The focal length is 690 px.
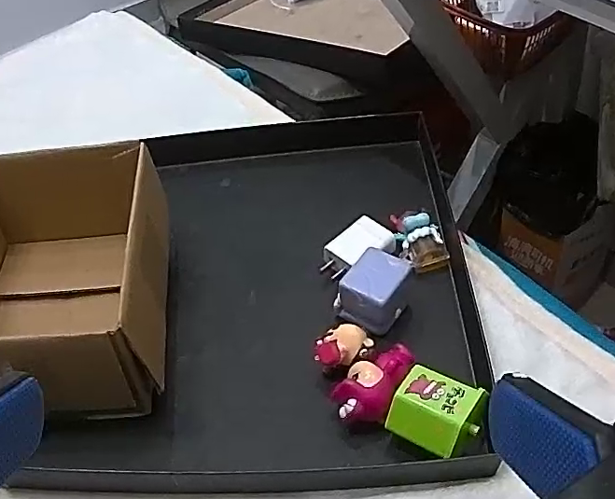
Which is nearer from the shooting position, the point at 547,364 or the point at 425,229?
the point at 547,364

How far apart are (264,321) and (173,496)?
157 mm

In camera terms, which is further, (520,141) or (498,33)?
(520,141)

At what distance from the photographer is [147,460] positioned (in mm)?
447

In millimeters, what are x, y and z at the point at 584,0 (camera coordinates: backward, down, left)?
(-424, -166, -191)

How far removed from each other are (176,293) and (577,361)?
0.314 metres

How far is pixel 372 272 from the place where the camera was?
49.9 cm

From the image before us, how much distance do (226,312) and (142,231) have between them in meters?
0.098

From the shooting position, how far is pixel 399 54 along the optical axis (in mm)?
767

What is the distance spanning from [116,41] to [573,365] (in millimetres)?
727

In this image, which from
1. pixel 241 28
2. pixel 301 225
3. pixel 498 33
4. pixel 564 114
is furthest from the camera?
pixel 564 114

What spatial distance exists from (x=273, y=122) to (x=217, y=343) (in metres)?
0.286

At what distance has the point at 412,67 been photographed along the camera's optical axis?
78.8 cm

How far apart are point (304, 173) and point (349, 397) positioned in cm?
25.7

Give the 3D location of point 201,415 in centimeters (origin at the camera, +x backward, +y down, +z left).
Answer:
(-47.1, 11.6, 7.3)

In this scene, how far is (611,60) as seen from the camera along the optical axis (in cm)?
74.8

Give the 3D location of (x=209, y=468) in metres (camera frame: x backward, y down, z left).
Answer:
(-0.441, 0.146, 0.063)

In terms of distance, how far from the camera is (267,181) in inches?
25.19

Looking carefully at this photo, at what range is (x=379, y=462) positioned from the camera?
0.438m

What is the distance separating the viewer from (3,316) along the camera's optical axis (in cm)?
53.1

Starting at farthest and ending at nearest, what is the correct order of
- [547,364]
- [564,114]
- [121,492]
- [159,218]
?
[564,114] → [159,218] → [547,364] → [121,492]

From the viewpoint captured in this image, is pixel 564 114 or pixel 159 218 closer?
pixel 159 218

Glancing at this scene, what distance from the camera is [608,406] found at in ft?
1.424
